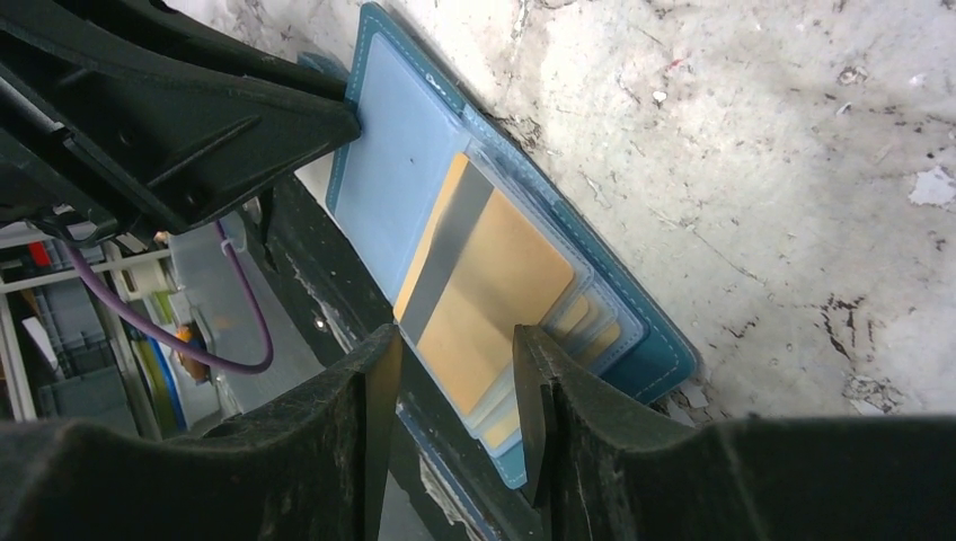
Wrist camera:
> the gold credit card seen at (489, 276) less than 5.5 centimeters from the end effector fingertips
yes
